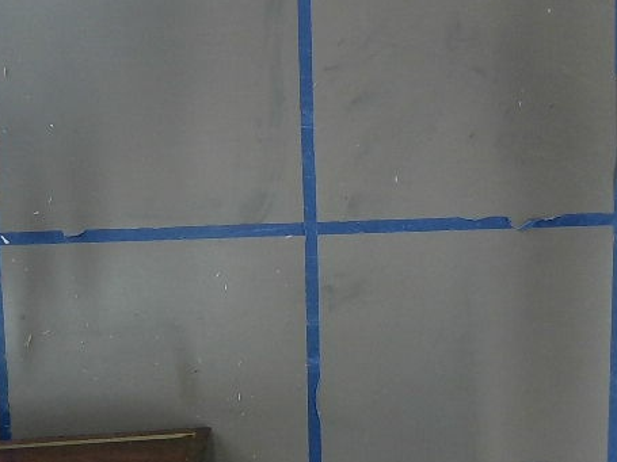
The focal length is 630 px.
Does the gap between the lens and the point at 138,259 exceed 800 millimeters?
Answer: no
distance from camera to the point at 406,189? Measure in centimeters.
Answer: 49.4 centimeters
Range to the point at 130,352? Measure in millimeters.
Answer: 489 millimeters
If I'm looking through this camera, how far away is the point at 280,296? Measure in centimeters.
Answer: 49.3 centimeters
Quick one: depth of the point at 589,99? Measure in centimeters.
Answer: 49.8 centimeters
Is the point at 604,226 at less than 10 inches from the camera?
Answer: no
